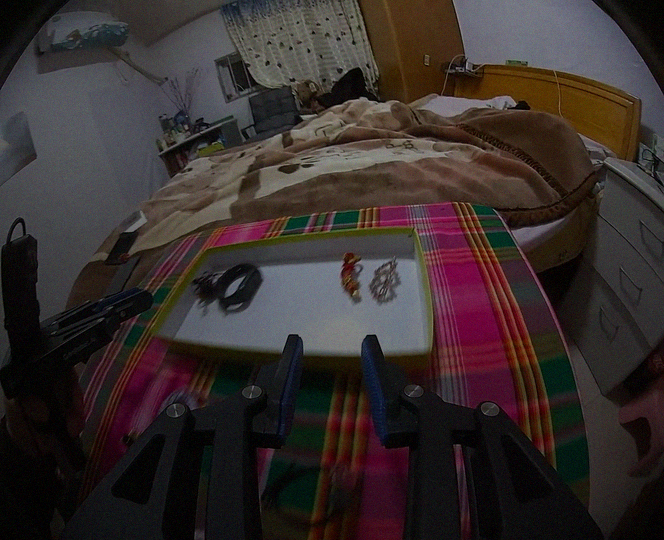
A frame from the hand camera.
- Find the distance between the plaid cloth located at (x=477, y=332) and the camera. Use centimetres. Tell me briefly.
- About 19 cm from the camera.
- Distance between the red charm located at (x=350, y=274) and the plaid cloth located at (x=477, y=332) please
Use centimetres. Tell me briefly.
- Approximately 14 cm.
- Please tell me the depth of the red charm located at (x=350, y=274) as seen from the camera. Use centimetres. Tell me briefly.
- 26 cm from the camera.
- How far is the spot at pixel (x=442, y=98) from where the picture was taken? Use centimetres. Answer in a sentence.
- The depth is 121 cm.
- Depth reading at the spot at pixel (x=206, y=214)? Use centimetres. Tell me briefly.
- Maybe 67 cm.
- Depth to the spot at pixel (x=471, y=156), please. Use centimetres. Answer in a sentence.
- The depth is 63 cm.
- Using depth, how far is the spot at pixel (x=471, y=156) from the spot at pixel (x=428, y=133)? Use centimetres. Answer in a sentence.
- It's about 28 cm.
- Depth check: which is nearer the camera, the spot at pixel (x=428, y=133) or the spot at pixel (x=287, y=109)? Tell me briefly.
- The spot at pixel (x=428, y=133).
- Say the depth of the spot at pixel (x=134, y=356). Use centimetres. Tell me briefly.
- About 25 cm from the camera.
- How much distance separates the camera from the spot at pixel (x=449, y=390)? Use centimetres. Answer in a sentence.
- It's 16 cm away.
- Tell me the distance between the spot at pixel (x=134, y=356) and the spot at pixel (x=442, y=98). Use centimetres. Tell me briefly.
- Approximately 186 cm.
